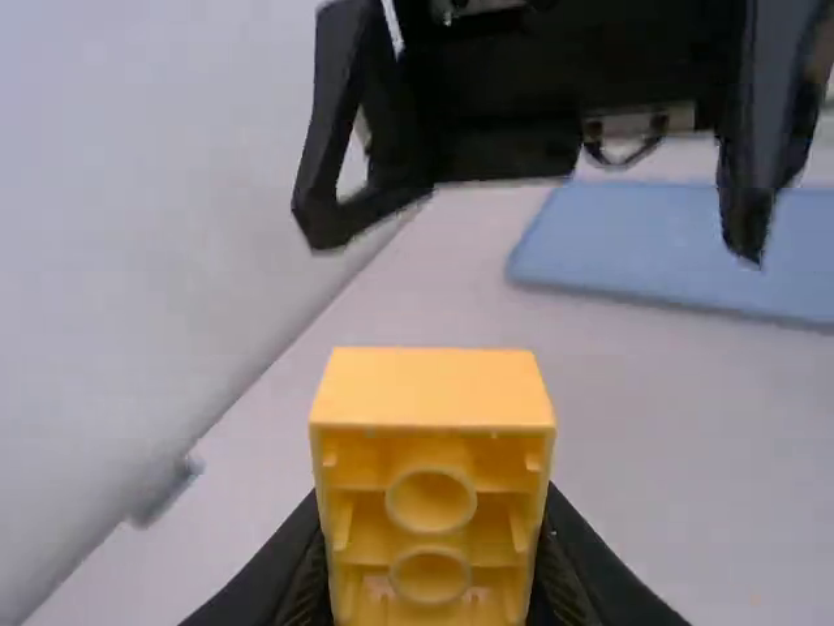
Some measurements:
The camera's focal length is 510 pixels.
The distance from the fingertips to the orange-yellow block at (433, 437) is 3 cm.
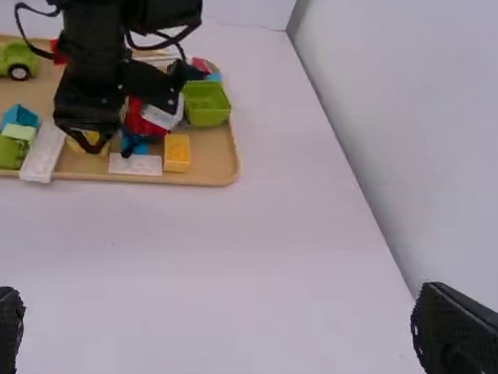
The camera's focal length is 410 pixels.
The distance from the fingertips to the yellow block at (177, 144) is 44 cm.
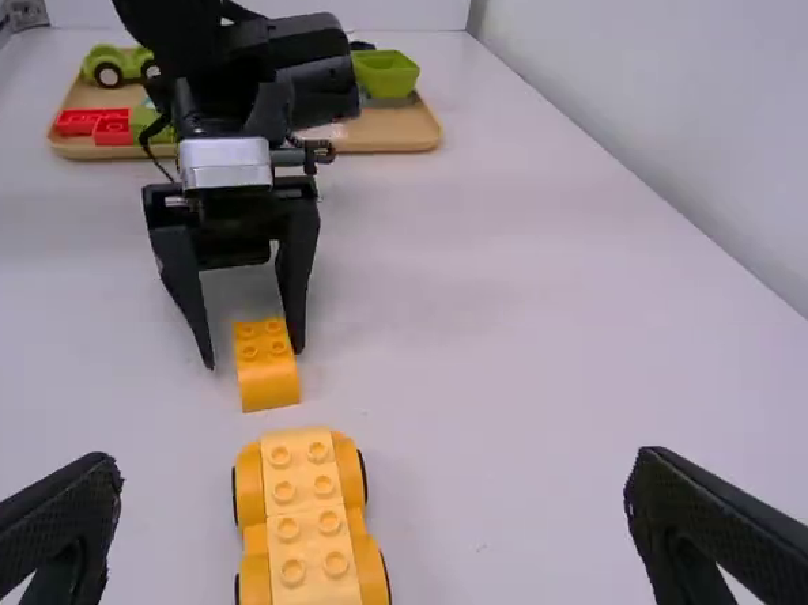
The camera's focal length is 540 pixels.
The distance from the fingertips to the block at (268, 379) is 20 cm.
